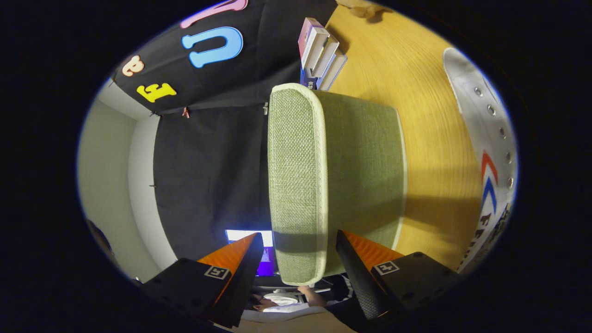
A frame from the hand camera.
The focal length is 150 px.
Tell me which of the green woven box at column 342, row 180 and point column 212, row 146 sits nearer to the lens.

That would be the green woven box at column 342, row 180.

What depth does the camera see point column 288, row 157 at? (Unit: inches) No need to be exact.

It's roughly 5 inches from the lens.

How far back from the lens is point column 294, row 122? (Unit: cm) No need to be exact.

Around 12 centimetres.

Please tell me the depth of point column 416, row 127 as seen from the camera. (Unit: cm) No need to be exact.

Point column 416, row 127 sits about 15 centimetres away.

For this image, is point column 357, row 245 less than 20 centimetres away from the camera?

Yes.

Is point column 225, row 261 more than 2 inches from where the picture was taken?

Yes.

